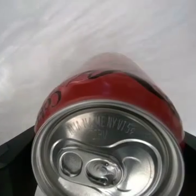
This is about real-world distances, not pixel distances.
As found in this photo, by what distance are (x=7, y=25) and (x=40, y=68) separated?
0.061 metres

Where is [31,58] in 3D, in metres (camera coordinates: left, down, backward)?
(0.080, -0.048, -0.205)

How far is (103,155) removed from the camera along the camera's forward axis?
0.073 metres

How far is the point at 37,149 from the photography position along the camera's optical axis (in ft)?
0.237

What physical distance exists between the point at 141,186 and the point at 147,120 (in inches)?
1.20

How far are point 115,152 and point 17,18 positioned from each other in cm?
19.1

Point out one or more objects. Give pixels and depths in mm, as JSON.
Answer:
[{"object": "red can", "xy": [114, 82], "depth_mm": 75}]

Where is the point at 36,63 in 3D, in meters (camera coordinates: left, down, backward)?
(0.075, -0.043, -0.207)

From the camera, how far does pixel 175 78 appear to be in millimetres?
227

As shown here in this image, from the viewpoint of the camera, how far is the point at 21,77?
21.0 cm

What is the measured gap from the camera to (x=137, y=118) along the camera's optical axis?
0.069 metres

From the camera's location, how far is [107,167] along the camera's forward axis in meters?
0.075

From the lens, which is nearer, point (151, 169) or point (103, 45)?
point (151, 169)

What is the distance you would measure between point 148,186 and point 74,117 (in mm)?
43

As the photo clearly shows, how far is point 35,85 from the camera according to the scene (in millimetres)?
214

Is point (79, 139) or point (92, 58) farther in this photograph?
point (92, 58)

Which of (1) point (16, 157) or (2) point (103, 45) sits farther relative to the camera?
(2) point (103, 45)

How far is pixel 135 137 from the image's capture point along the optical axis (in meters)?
0.072
